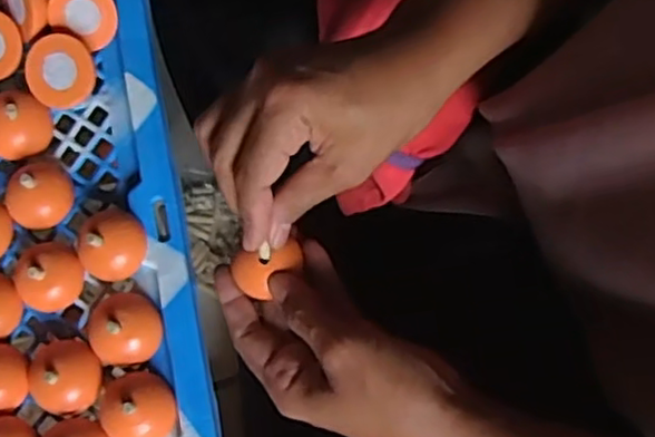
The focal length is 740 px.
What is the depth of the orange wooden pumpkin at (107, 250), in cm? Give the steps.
Opposite edges: (112, 208), (112, 283)
Physical span ≈ 3.9 cm
Span in pixels = 283 - 208 = 75 px
Distance from the camera = focal length × physical span / span in pixels = 740 × 3.9 / 75 = 38.5 cm
